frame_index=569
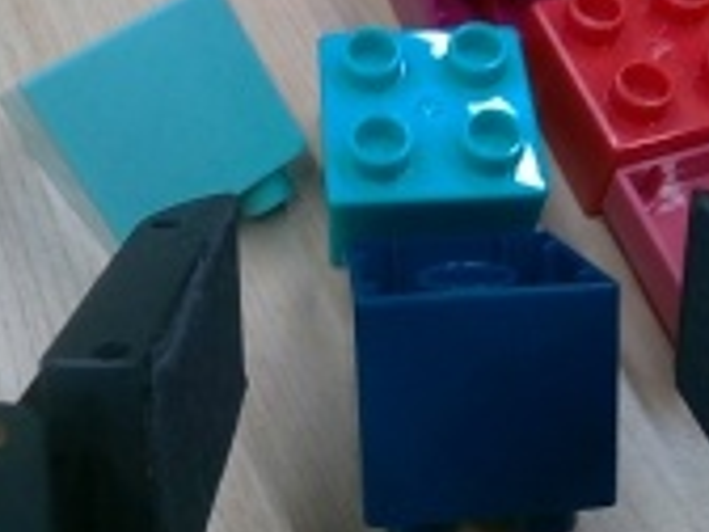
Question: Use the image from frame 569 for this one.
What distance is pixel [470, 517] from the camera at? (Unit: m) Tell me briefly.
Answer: From the lens, pixel [470, 517] is about 0.115 metres away.

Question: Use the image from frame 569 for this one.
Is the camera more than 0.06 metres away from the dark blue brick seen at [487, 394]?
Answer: yes

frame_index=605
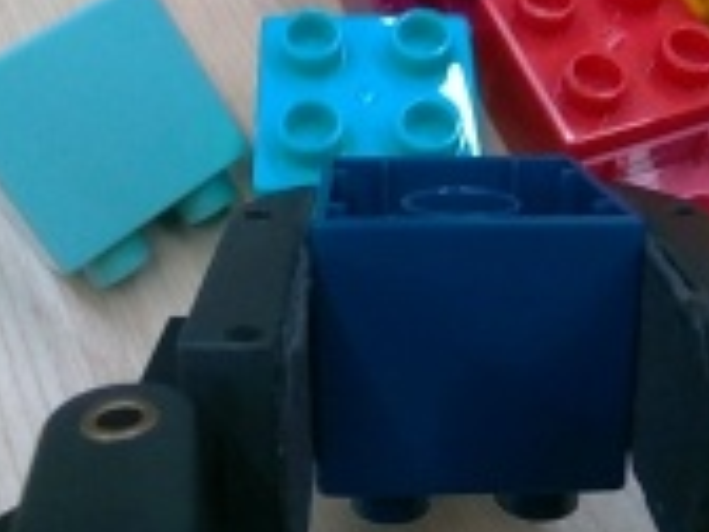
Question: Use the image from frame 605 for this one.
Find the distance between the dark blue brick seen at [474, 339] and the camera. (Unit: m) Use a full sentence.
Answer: Along the camera's viewing axis, the dark blue brick seen at [474, 339] is 0.086 metres out.

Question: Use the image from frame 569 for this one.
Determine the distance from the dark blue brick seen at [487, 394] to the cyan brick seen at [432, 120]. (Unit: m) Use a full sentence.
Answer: In the real scene, the dark blue brick seen at [487, 394] and the cyan brick seen at [432, 120] are separated by 0.045 metres, point to point.

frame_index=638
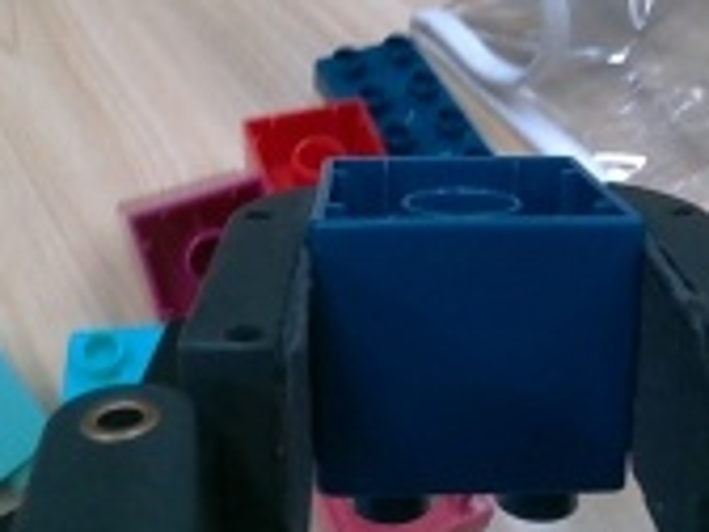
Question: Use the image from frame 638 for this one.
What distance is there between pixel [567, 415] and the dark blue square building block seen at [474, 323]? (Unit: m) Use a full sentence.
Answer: The estimated distance from the dark blue square building block seen at [474, 323] to pixel [567, 415] is 0.013 metres.

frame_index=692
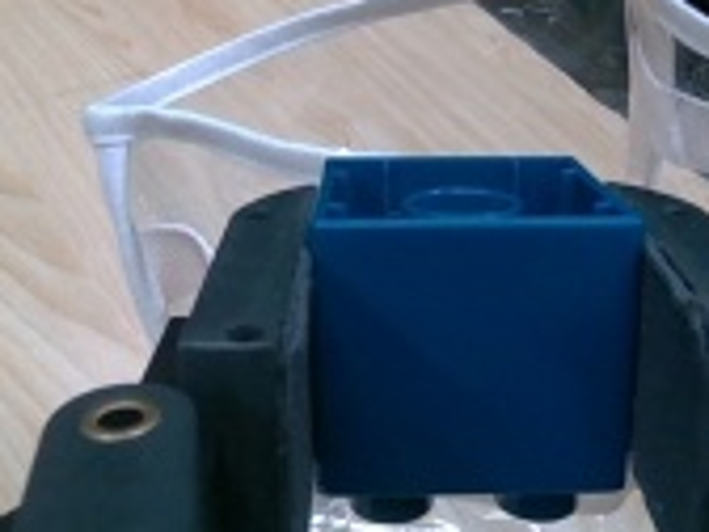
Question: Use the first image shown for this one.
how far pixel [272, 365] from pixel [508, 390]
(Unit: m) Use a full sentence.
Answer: The vector from pixel [272, 365] to pixel [508, 390] has a length of 0.040 metres.

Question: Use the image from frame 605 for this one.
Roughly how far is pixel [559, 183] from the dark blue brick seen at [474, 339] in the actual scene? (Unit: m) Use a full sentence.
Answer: As the crow flies, pixel [559, 183] to the dark blue brick seen at [474, 339] is 0.024 metres.

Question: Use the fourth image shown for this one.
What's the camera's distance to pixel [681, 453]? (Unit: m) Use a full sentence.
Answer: Seen from the camera, pixel [681, 453] lies at a depth of 0.079 metres.

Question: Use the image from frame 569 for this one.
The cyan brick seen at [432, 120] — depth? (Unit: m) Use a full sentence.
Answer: From where the picture was taken, the cyan brick seen at [432, 120] is about 0.136 metres away.

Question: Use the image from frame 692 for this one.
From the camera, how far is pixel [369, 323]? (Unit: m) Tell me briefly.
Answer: The depth of pixel [369, 323] is 0.090 metres.

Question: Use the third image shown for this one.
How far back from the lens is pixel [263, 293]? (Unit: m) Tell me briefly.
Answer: The range from the camera to pixel [263, 293] is 0.079 metres.

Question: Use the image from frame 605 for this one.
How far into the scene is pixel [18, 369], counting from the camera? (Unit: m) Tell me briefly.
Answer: Looking through the camera, pixel [18, 369] is about 0.132 metres away.

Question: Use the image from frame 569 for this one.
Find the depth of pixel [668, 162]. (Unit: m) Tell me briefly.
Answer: The distance from the camera to pixel [668, 162] is 0.137 metres.

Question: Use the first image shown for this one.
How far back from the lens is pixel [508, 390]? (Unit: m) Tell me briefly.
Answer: The depth at pixel [508, 390] is 0.111 metres.

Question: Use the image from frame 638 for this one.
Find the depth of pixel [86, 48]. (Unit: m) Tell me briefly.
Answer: The distance from the camera to pixel [86, 48] is 0.278 metres.

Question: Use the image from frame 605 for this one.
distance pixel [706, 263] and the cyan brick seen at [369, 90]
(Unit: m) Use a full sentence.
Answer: Going straight from pixel [706, 263] to the cyan brick seen at [369, 90] covers 0.065 metres.

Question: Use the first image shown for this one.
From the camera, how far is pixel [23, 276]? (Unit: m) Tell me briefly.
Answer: The image puts pixel [23, 276] at a depth of 0.144 metres.

